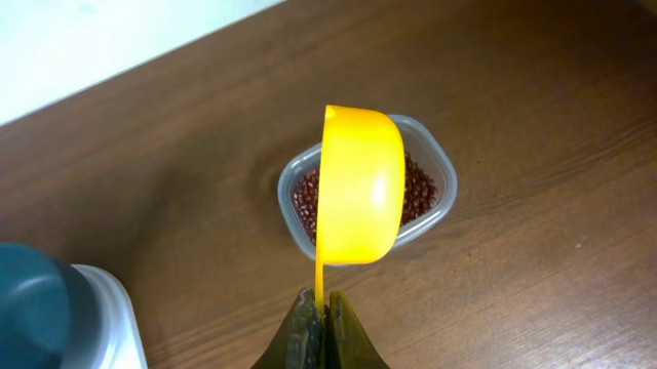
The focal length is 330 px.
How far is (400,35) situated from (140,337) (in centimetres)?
49.0

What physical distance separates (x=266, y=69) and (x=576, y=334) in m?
0.470

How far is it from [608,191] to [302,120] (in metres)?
0.356

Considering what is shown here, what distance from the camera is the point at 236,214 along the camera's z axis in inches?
15.51

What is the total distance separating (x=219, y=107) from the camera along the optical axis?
0.453m

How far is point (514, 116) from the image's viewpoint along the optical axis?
401 mm

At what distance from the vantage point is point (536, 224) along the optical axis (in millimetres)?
354

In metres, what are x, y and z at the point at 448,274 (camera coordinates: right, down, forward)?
(0.127, 0.094, 0.345)

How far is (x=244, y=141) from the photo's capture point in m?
0.429

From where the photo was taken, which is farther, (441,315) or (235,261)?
(235,261)

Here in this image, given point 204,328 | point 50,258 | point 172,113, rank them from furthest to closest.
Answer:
point 172,113
point 204,328
point 50,258

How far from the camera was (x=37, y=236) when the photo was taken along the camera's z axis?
41.1cm

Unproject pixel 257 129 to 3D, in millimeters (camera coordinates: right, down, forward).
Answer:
(-89, -70, 433)

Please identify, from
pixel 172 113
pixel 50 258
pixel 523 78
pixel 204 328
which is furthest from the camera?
pixel 172 113

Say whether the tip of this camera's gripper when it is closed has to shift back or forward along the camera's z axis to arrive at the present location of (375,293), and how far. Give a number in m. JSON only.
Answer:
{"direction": "forward", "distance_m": 0.251}

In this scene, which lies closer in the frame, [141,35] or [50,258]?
[50,258]

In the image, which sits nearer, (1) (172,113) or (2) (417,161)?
(2) (417,161)

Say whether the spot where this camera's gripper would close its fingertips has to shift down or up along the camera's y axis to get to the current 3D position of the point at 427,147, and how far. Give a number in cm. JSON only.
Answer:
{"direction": "up", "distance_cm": 7.1}

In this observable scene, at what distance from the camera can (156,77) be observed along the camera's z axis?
1.586ft

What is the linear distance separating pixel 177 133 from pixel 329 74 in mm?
219

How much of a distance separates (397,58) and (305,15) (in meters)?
0.159

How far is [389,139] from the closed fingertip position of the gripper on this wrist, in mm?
53

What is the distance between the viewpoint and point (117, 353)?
32.7 cm

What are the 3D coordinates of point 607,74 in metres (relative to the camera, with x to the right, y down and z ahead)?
(0.348, -0.136, 0.408)

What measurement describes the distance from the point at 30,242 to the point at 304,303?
0.490 metres

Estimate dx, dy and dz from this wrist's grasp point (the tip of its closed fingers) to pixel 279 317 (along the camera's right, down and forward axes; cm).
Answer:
(-4.8, 10.5, 25.3)

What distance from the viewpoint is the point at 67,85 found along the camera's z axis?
47.4 centimetres
